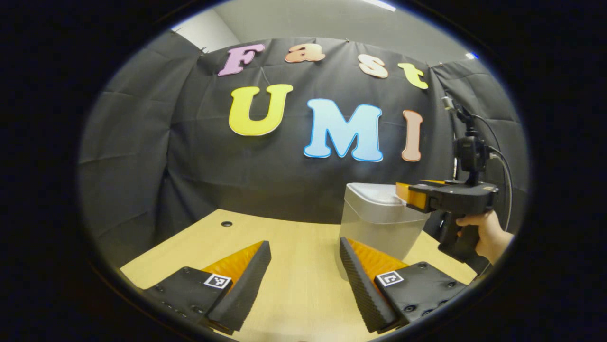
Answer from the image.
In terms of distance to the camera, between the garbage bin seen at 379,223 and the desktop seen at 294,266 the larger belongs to the desktop.
